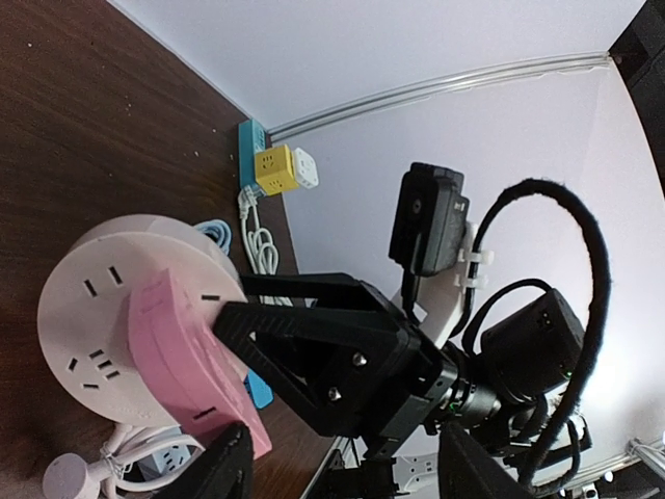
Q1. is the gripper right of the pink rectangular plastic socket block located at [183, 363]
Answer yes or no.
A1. Yes.

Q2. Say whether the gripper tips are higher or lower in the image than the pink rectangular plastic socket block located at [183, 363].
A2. Lower.

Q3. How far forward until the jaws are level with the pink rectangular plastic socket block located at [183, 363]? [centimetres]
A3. 0.6 cm.

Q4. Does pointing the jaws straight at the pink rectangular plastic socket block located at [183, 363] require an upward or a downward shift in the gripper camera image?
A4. Up.

